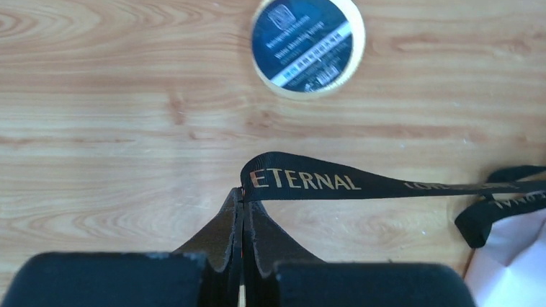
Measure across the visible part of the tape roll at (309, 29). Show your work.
Real span ~ 10.4 cm
Edges: (252, 41), (364, 41)
Apparent span = 364 - 252 = 112 px
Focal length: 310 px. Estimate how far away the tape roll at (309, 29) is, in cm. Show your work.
Depth = focal length * real span / apparent span = 310 * 10.4 / 112 = 28.8 cm
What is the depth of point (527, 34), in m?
0.33
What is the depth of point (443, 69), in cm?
32.9
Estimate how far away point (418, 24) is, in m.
0.33
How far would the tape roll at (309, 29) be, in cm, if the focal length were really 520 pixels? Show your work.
Depth = focal length * real span / apparent span = 520 * 10.4 / 112 = 48.3 cm
